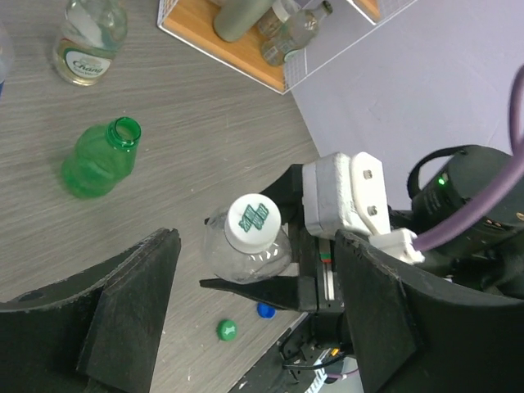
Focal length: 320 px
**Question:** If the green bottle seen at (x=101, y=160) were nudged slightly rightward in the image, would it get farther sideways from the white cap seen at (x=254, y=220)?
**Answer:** no

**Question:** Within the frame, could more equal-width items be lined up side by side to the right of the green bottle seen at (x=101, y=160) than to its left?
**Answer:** yes

